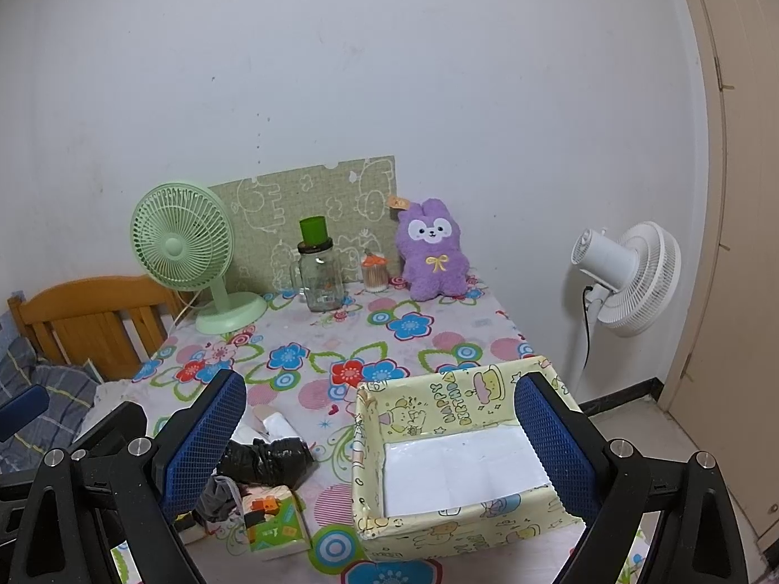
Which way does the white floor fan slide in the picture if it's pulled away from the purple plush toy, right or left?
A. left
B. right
B. right

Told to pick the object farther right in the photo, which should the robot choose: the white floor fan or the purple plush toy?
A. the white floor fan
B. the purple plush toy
A. the white floor fan

